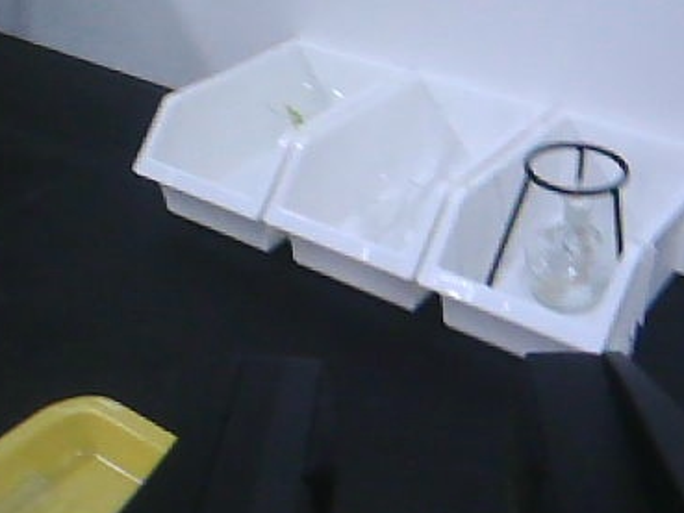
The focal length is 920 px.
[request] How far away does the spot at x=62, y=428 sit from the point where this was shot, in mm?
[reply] 648 mm.
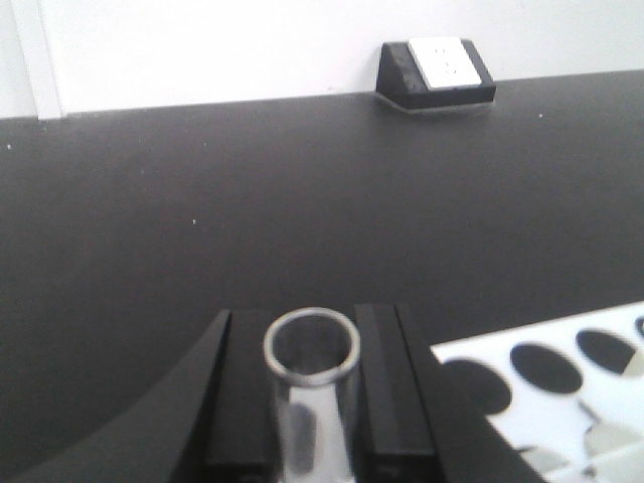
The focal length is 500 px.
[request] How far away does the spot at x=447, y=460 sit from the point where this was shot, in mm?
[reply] 70 mm.
